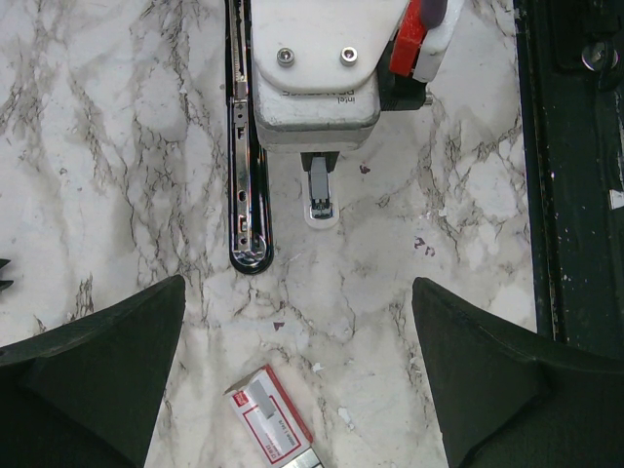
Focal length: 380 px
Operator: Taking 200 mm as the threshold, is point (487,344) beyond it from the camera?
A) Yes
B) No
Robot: B)
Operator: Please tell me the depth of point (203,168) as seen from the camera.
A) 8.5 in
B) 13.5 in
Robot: B)
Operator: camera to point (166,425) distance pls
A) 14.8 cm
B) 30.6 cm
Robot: B)
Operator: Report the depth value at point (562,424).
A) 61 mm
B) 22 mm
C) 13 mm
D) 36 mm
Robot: A)
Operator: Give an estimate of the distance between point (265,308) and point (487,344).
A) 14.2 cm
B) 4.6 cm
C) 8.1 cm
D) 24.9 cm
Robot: D)
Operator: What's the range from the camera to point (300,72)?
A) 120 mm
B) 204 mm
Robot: A)
